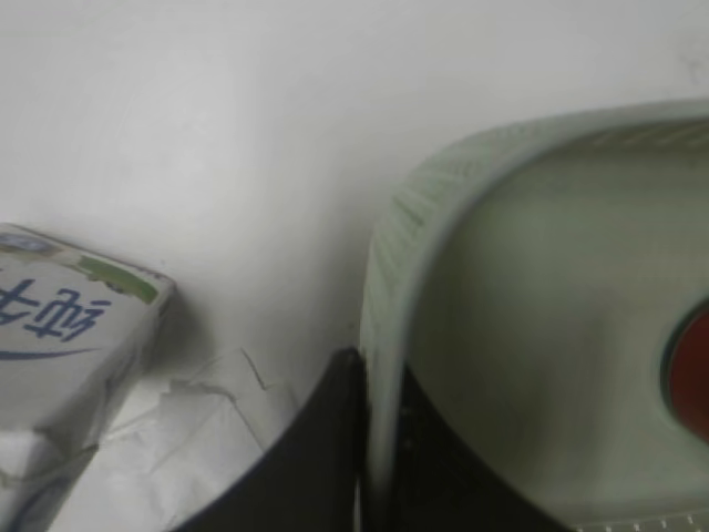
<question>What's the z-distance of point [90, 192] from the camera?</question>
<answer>around 19.2 centimetres</answer>
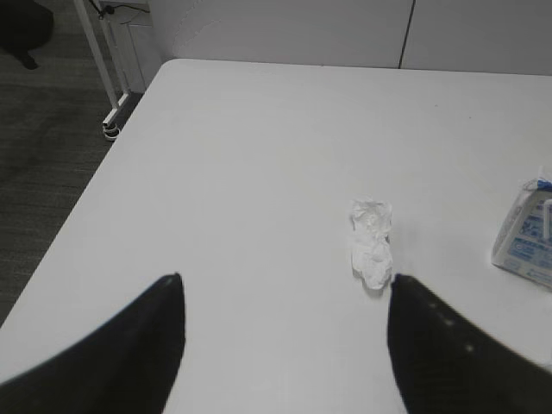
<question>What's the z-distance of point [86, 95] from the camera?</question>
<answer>around 195.6 centimetres</answer>
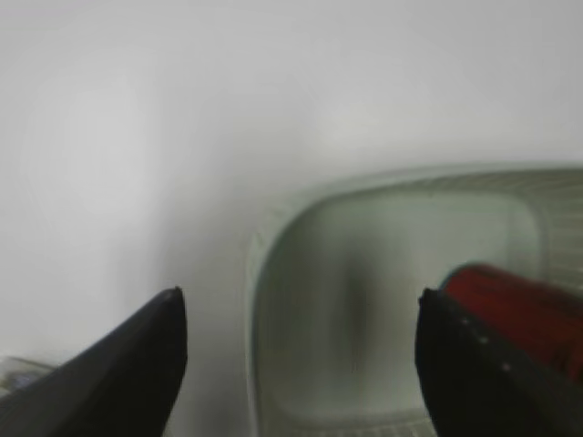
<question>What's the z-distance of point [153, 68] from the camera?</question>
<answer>around 21.9 centimetres</answer>
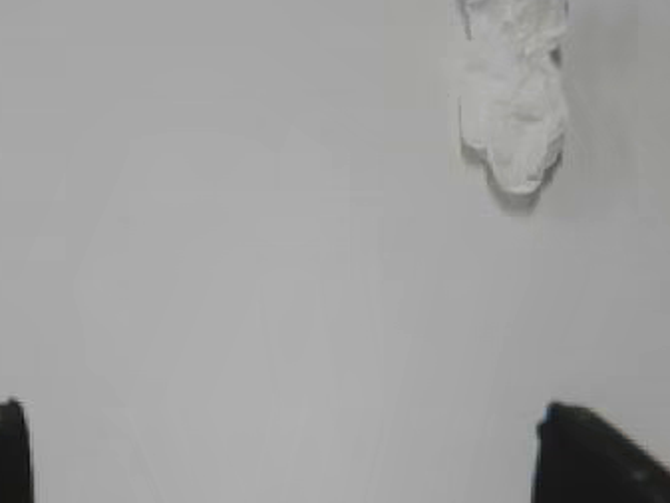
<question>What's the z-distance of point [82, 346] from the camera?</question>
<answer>around 34.8 centimetres</answer>
